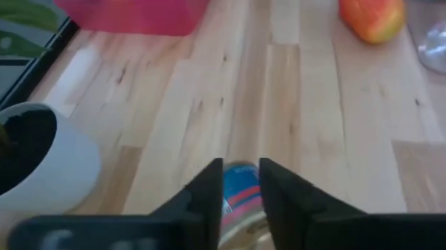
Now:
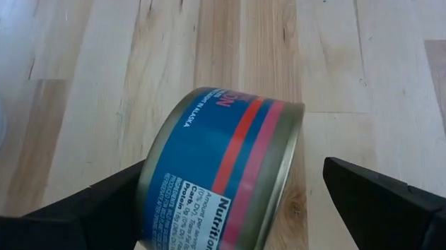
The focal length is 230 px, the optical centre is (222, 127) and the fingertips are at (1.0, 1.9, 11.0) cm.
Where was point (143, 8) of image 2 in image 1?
[196, 103]
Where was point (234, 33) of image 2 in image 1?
[256, 125]
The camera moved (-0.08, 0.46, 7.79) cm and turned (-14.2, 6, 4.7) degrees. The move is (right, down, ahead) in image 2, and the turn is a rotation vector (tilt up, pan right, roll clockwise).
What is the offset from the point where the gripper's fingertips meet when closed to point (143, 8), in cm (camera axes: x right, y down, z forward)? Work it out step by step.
Same point in image 1: (196, 103)
Lens distortion: small
Without the rotation = (196, 103) rotated by (14.2, -6, -4.7) degrees = (164, 45)
Shift in y = 45 - 8 = 37 px
Pixels from centre = 45 - 127 = -82 px
Depth = (focal length * move down - pixels from centre * move ahead) / shift = (230 * 0.46 - (-82) * 7.79) / 37 = (105.8 - (-638.78)) / 37 = 744.58 / 37 = 20.1 cm
Right of the camera = (x - centre x) * depth / focal length = (143 - 222) * 20.1 / 230 = -6.9 cm
Down from the camera = (y - centre y) * depth / focal length = (8 - 127) * 20.1 / 230 = -10.4 cm
From the fingertips = (right, down, depth) - fingertips = (-6.9, -10.4, 20.1) - (1.0, 1.9, 11.0) = (-7.9, -12.3, 9.1) cm
Between the fingers? no
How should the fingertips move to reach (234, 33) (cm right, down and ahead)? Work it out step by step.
Same point in image 1: (256, 125)
Lens distortion: small
Without the rotation = (256, 125) rotated by (14.2, -6, -4.7) degrees = (230, 65)
Shift in y = 65 - 33 = 32 px
Pixels from centre = 65 - 127 = -62 px
Depth = (focal length * move down - pixels from centre * move ahead) / shift = (230 * 0.46 - (-62) * 7.79) / 32 = (105.8 - (-482.98)) / 32 = 588.78 / 32 = 18.4 cm
Right of the camera = (x - centre x) * depth / focal length = (234 - 222) * 18.4 / 230 = 1.0 cm
Down from the camera = (y - centre y) * depth / focal length = (33 - 127) * 18.4 / 230 = -7.5 cm
From the fingertips = (right, down, depth) - fingertips = (1.0, -7.5, 18.4) - (1.0, 1.9, 11.0) = (0.0, -9.4, 7.4) cm
Between the fingers? no
